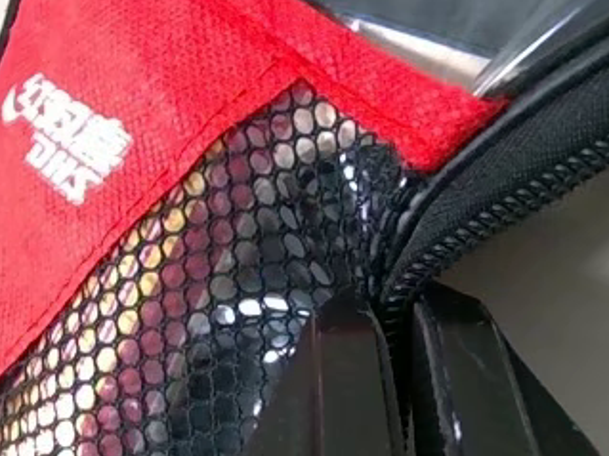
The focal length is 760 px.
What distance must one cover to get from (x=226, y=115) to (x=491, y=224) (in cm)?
4.4

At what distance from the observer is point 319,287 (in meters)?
0.098

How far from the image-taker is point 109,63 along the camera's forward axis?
0.125 metres

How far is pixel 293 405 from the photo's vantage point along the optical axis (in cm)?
7.1

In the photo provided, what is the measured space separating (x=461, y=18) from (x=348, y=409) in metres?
0.057

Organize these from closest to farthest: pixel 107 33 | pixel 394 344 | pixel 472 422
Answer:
pixel 472 422 → pixel 394 344 → pixel 107 33

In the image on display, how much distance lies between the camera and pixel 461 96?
0.293 feet

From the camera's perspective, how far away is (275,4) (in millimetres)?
109

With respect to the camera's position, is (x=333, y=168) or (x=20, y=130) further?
(x=20, y=130)

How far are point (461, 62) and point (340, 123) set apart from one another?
0.059ft

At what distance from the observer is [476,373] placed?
72 millimetres

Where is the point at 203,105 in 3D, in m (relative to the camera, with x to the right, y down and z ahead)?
(-0.015, -0.018, 0.111)

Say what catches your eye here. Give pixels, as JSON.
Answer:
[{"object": "black mesh pocket", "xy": [125, 434]}]

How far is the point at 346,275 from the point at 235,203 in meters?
0.020

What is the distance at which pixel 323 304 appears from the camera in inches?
3.55

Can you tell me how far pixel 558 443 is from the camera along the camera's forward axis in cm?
6.7

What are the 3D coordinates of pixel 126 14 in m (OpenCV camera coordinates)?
(-0.029, -0.035, 0.126)

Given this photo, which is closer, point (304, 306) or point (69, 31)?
point (304, 306)
